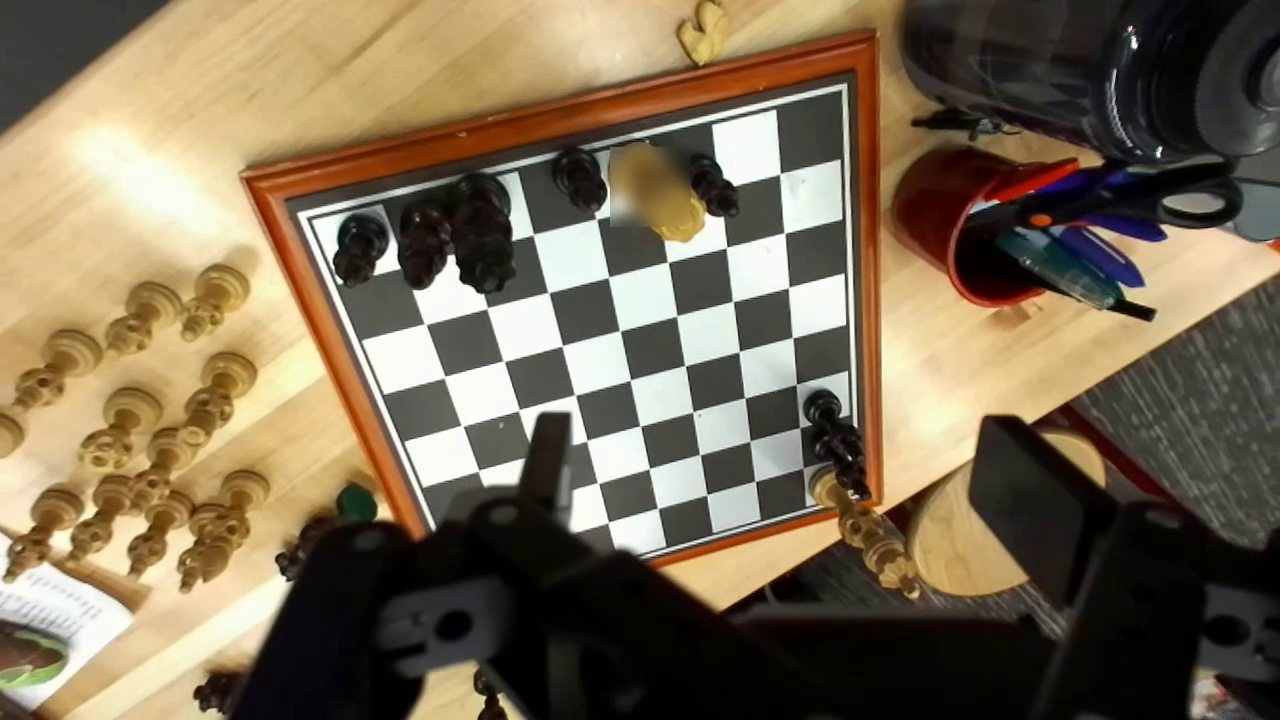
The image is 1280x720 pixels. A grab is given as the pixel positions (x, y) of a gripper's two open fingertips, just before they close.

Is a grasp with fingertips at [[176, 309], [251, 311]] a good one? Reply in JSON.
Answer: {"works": true}

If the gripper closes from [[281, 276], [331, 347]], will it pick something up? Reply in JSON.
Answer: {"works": false, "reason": "misses"}

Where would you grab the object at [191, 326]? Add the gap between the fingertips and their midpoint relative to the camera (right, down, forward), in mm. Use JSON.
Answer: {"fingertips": [[175, 282], [245, 323]], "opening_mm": 41, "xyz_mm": [-244, -32, 417]}

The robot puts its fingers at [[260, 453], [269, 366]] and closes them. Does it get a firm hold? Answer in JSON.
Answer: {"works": false, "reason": "misses"}

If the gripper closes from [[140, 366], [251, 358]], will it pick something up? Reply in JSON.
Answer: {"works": false, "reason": "misses"}

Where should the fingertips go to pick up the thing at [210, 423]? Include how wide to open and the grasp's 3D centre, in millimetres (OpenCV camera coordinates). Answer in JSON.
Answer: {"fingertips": [[158, 414], [264, 403]], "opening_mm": 57, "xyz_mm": [-249, 28, 426]}

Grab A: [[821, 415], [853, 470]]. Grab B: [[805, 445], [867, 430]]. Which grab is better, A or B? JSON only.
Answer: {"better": "B", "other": "blocked"}

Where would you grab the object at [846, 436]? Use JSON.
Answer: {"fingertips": [[808, 458], [869, 438]]}

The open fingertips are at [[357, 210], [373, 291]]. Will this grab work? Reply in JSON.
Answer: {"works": true}

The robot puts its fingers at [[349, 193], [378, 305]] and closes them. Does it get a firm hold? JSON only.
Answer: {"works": true}

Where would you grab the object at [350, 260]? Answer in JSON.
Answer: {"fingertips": [[356, 210], [362, 292]]}

